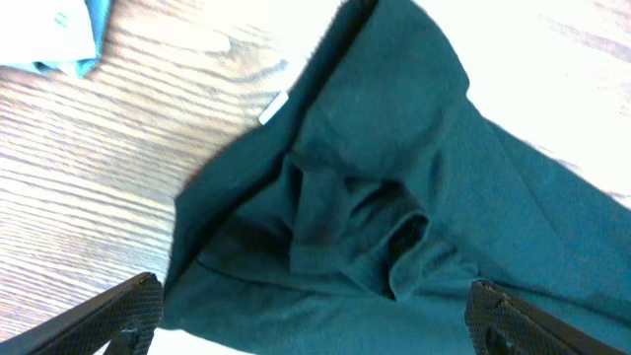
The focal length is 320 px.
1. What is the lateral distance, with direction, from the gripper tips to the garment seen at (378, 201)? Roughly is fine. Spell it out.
right forty-five millimetres
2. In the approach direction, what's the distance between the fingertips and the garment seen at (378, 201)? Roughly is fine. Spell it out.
one hundred thirty-one millimetres
